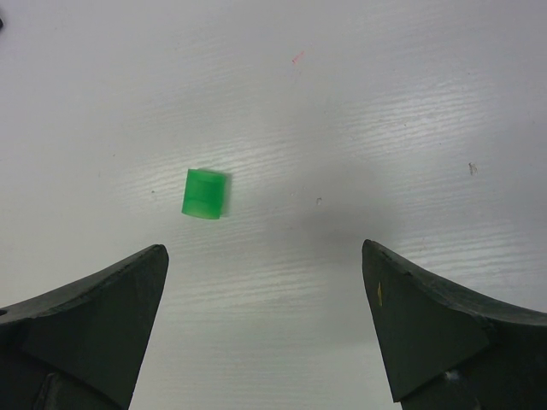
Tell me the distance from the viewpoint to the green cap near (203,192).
22 centimeters
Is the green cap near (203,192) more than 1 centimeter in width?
Yes
